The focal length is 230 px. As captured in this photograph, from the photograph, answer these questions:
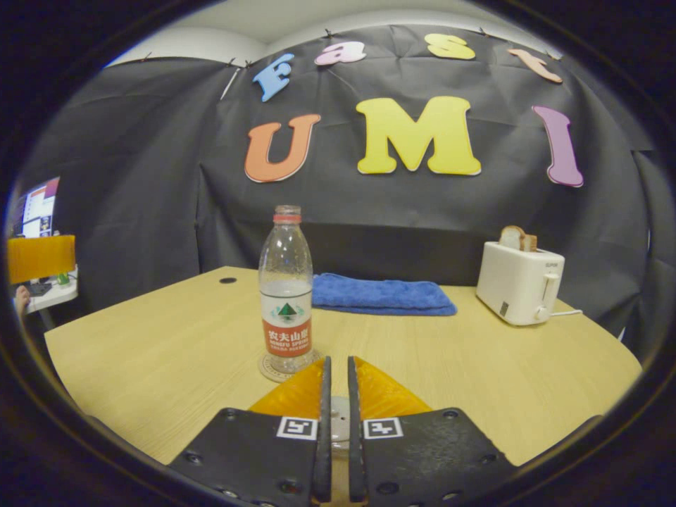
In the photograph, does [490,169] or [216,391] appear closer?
[216,391]

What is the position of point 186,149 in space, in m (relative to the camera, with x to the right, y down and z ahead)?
(-0.686, -0.535, 0.754)

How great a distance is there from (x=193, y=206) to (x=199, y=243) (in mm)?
191

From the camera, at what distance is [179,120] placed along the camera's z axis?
2.291 feet

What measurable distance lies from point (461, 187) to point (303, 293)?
53.3 cm

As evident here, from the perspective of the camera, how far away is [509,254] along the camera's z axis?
36.9 centimetres

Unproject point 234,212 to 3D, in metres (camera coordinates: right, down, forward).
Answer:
(-0.398, -0.181, 0.803)

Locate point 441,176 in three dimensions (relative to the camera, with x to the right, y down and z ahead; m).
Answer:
(0.282, -0.242, 0.548)

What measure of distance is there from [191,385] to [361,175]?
0.669m

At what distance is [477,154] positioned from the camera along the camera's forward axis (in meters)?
0.489

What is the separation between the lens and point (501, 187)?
18.58 inches

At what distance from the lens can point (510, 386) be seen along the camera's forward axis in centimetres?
17.8

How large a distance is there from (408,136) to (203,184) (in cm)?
83.2

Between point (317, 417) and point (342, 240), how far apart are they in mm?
600

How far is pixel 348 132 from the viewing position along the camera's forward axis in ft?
2.050

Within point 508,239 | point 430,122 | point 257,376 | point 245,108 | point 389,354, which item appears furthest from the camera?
point 245,108

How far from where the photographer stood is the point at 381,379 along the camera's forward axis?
10.7 cm

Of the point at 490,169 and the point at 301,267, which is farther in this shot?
the point at 490,169

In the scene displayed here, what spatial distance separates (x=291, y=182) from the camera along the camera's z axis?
2.333 feet

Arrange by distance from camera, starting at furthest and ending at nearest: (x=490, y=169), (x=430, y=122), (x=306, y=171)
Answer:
1. (x=306, y=171)
2. (x=430, y=122)
3. (x=490, y=169)

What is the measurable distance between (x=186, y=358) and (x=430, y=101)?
3.028ft

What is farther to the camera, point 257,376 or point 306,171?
point 306,171

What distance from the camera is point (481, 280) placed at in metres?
0.502
